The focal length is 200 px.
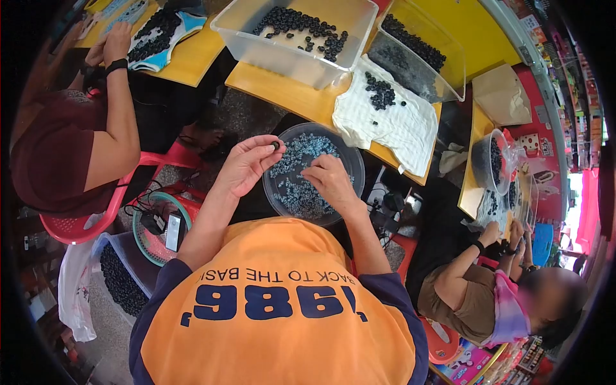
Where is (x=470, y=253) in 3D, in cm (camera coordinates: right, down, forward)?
(54.4, 21.7, 48.8)

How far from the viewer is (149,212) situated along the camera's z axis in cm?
48.4

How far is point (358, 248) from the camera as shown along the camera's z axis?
0.403m

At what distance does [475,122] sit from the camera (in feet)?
1.761

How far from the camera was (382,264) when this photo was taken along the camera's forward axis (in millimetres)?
401

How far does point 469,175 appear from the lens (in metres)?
0.519

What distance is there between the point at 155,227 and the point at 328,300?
59.7 cm

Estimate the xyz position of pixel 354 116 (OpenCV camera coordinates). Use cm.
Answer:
(10.3, -17.9, 45.2)

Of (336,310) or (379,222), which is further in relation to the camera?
(379,222)

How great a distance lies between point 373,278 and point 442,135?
4.150ft

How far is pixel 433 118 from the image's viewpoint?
492mm

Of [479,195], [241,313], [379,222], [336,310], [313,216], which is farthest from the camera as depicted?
[379,222]

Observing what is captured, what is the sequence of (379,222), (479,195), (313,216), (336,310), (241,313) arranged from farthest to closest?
(379,222)
(479,195)
(313,216)
(336,310)
(241,313)

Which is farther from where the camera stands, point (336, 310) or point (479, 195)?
point (479, 195)

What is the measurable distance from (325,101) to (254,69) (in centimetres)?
19.3

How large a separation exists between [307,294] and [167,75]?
0.525m

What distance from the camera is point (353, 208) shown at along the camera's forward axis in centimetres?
38.6

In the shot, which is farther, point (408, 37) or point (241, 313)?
point (408, 37)

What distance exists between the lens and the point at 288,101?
16.64 inches

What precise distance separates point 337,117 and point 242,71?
0.851ft

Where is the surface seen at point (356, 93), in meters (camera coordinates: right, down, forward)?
(0.113, -0.245, 0.453)

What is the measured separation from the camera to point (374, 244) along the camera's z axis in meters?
0.399

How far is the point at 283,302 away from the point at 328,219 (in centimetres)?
28.9
